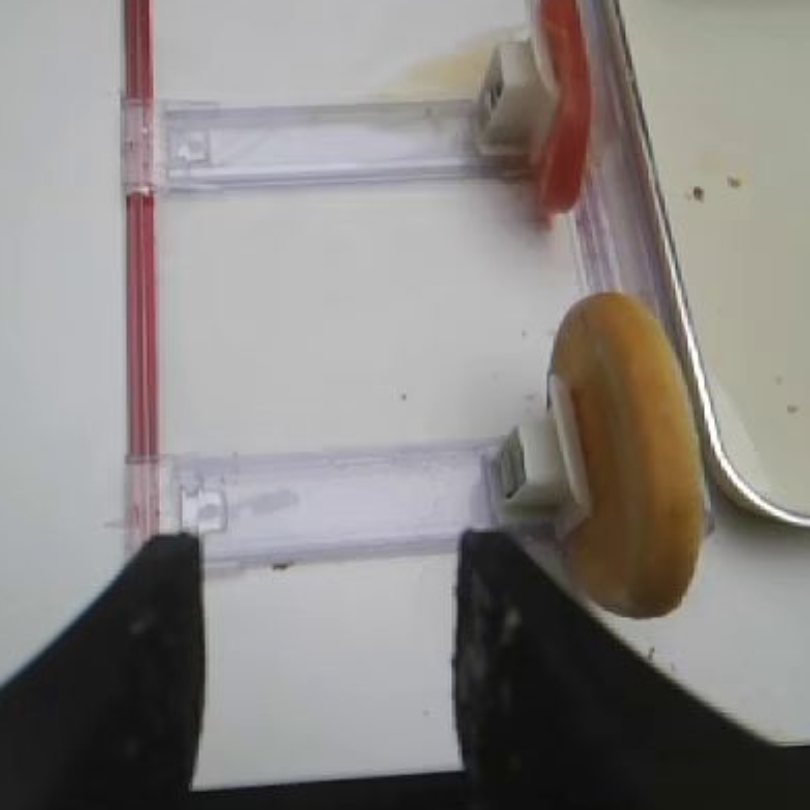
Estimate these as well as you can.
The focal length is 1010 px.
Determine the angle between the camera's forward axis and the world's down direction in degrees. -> 21
